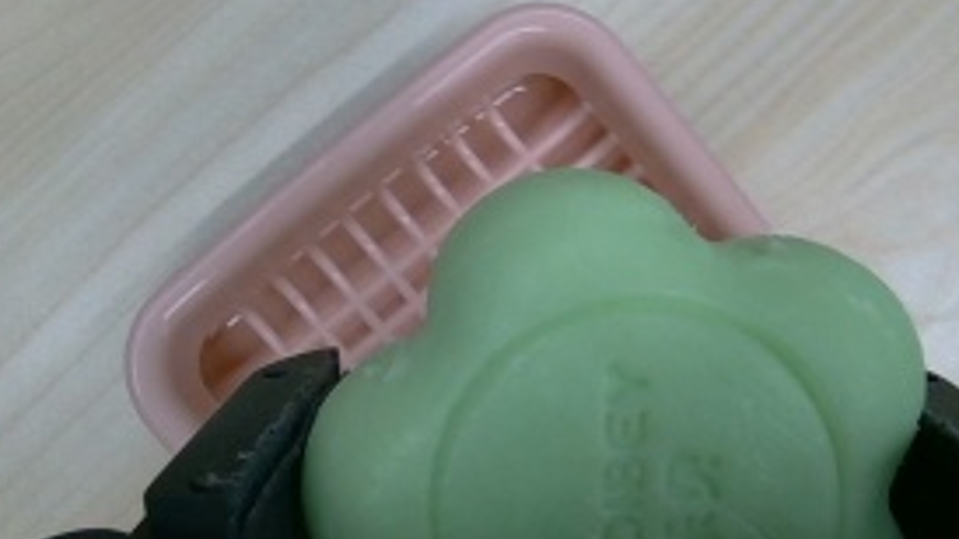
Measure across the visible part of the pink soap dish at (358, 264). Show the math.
Actual span ~ 11.2 cm
Edges: (148, 301), (670, 107)
Span in pixels = sqrt((670 - 148)**2 + (301 - 107)**2) = 557 px
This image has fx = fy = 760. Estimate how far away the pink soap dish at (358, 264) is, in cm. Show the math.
Distance = focal length * actual span / span in pixels = 760 * 11.2 / 557 = 15.3 cm
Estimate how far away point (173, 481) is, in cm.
6.8
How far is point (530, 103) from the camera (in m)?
0.17
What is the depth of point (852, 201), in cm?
19.0
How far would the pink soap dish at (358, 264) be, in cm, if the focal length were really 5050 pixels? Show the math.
Distance = focal length * actual span / span in pixels = 5050 * 11.2 / 557 = 101.5 cm
